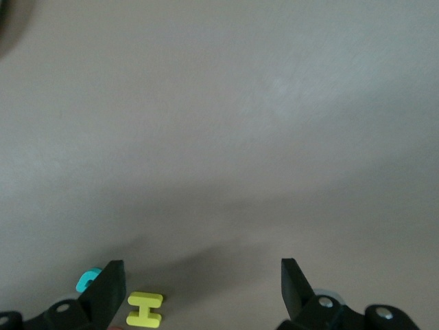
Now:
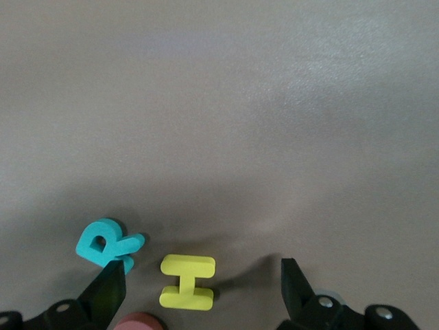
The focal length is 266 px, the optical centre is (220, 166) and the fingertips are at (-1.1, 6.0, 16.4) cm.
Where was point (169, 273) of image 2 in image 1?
[133, 304]
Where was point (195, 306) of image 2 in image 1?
[148, 325]
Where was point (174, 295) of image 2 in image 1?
[135, 318]
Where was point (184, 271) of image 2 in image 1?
[142, 303]
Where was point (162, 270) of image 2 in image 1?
[129, 302]
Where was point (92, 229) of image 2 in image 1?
[85, 276]
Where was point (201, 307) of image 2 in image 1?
[152, 325]
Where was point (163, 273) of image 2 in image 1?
[129, 304]
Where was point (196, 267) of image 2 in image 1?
[149, 301]
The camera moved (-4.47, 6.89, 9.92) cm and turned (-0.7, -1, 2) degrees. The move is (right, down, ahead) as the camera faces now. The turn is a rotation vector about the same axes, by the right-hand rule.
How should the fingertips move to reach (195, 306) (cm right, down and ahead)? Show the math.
Same point in image 1: (148, 325)
Lens distortion: small
Corrected for the turn = (148, 325) rotated by (0.7, 1, -2) degrees = (159, 322)
Disparity in x = 159 - 195 = -36 px
Pixels from centre = 159 - 220 = -61 px
Depth = (focal length * move right - pixels from centre * move ahead) / disparity = (266 * (-4.47) - (-61) * 9.92) / (-36) = (-1189.02 - (-605.12)) / (-36) = -583.9 / (-36) = 16.2 cm
Right of the camera = (x - centre x) * depth / focal length = (195 - 220) * 16.2 / 266 = -1.5 cm
Down from the camera = (y - centre y) * depth / focal length = (306 - 166) * 16.2 / 266 = 8.5 cm
Offset = (right, down, depth) - fingertips = (-1.5, 8.5, 16.2) - (-1.1, 6.0, 16.4) = (-0.4, 2.5, -0.2) cm
Between the fingers? no
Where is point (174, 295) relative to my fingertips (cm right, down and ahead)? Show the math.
Same point in image 1: (135, 318)
Lens distortion: small
Corrected for the turn = (135, 318) rotated by (0.7, 1, -2) degrees = (146, 316)
Disparity in x = 146 - 174 = -28 px
Pixels from centre = 146 - 220 = -74 px
Depth = (focal length * move right - pixels from centre * move ahead) / disparity = (266 * (-4.47) - (-74) * 9.92) / (-28) = (-1189.02 - (-734.08)) / (-28) = -454.94 / (-28) = 16.2 cm
Right of the camera = (x - centre x) * depth / focal length = (174 - 220) * 16.2 / 266 = -2.8 cm
Down from the camera = (y - centre y) * depth / focal length = (295 - 166) * 16.2 / 266 = 7.9 cm
Offset = (right, down, depth) - fingertips = (-2.8, 7.9, 16.2) - (-1.1, 6.0, 16.4) = (-1.7, 1.9, -0.2) cm
Between the fingers? no
